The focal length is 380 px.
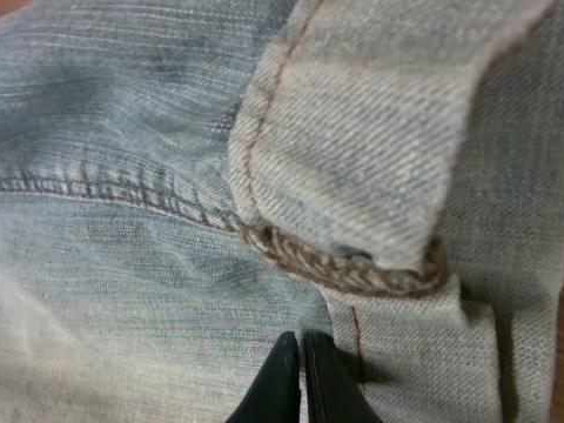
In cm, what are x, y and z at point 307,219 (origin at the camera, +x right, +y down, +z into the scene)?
(0.5, 0.2, 7.6)

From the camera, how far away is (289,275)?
0.284 feet

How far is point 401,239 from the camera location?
0.219ft

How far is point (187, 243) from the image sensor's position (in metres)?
0.10

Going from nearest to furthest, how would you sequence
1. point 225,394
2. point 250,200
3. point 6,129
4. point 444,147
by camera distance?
point 444,147 → point 250,200 → point 225,394 → point 6,129

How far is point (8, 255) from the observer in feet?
0.46

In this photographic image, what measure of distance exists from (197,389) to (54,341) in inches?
2.37

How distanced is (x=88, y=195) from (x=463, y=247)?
0.10 metres

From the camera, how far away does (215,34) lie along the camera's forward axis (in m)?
0.09

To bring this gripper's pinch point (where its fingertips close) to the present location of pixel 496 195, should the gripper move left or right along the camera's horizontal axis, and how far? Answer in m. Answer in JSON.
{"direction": "right", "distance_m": 0.032}

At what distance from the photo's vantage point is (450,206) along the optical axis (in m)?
0.07

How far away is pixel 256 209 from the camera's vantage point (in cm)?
8.5

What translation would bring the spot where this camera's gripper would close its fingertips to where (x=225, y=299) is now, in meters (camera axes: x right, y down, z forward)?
(-0.022, -0.012, 0.006)

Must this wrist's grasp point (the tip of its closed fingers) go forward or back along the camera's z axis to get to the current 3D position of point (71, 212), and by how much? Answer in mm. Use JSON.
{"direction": "forward", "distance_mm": 26}

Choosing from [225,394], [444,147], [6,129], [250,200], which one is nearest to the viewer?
[444,147]

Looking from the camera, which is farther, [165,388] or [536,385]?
[165,388]

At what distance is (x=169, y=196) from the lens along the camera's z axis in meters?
0.10

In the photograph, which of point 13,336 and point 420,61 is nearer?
point 420,61

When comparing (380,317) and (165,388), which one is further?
(165,388)

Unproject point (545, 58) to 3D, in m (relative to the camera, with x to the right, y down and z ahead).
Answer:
(0.043, -0.025, 0.058)

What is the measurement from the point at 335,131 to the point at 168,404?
99 millimetres

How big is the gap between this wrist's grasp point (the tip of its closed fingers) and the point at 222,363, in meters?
0.03

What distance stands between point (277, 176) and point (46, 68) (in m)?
0.09

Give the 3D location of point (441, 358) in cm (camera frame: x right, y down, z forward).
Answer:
(3.2, 3.0, 7.4)

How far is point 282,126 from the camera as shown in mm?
79

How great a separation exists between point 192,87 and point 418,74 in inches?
2.30

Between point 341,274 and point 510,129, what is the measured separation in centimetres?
4.1
